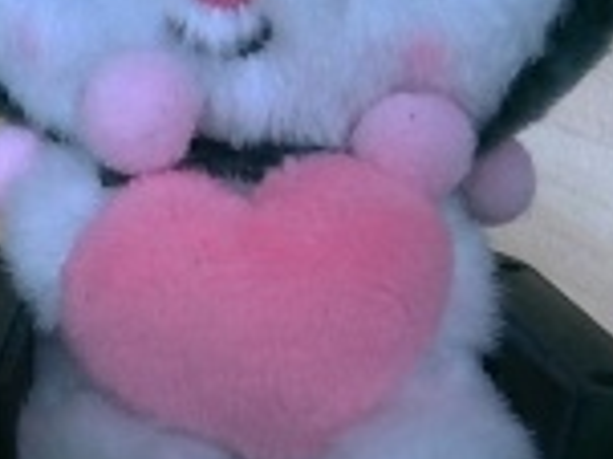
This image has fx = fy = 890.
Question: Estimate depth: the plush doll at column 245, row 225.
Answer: Its depth is about 58 millimetres.

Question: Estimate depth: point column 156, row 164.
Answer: Its depth is about 61 millimetres.

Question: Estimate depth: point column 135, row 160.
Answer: Its depth is about 61 millimetres.

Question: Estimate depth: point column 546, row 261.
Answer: Its depth is about 242 millimetres.

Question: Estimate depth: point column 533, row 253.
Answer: Its depth is about 241 millimetres.

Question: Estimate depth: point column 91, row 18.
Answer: Its depth is about 64 millimetres.

